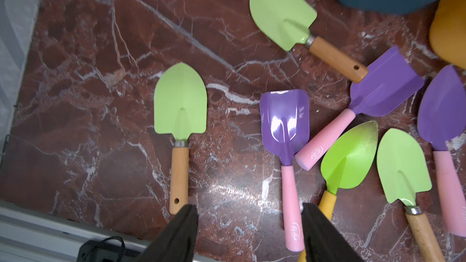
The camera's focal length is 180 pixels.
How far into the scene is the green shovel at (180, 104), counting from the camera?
around 257 mm
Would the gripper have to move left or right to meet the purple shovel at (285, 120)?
right
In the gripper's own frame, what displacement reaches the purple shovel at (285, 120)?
right 51 mm / down 30 mm / forward 150 mm
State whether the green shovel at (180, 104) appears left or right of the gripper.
left
